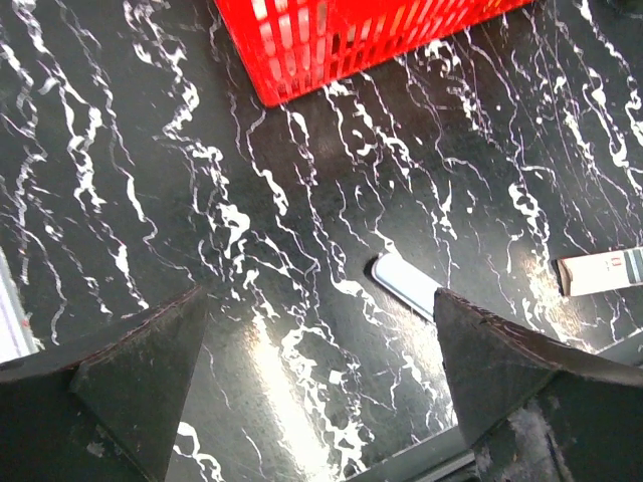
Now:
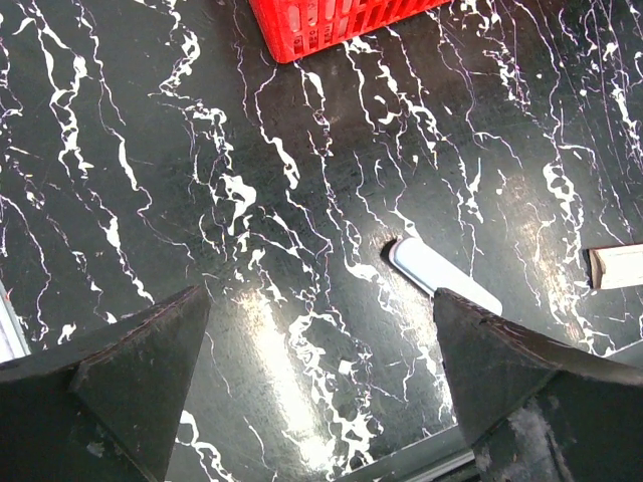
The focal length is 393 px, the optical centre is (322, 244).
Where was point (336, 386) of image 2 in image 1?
[327, 395]
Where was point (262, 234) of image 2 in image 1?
[256, 256]
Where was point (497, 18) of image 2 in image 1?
[458, 61]
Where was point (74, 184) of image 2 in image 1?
[89, 217]
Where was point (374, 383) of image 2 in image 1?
[363, 392]
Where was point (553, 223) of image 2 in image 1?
[521, 237]
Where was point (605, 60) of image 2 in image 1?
[556, 92]
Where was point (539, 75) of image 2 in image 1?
[498, 107]
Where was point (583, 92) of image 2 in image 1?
[539, 120]
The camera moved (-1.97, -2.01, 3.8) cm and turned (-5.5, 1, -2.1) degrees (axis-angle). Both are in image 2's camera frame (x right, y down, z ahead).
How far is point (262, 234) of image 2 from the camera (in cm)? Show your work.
Same point in image 1: (256, 256)
Lens distortion: small
With the camera's turn undone = (256, 256) rotated by (5.5, -1, 2.1) degrees = (249, 216)
Shift in y = 216 - 234 = -18 px
Pixels from centre = 216 - 244 = -28 px
Depth = (focal length * move down - pixels from centre * move ahead) / shift = (393 * (-2.01) - (-28) * 3.8) / (-18) = (-789.93 - (-106.4)) / (-18) = -683.53 / (-18) = 38.0 cm
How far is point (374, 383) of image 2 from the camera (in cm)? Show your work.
Same point in image 1: (363, 392)
Lens distortion: small
With the camera's turn undone = (363, 392) rotated by (5.5, -1, 2.1) degrees = (350, 351)
Shift in y = 351 - 383 = -32 px
Pixels from centre = 351 - 244 = 107 px
Depth = (focal length * move down - pixels from centre * move ahead) / shift = (393 * (-2.01) - 107 * 3.8) / (-32) = (-789.93 - 406.6) / (-32) = -1196.53 / (-32) = 37.4 cm
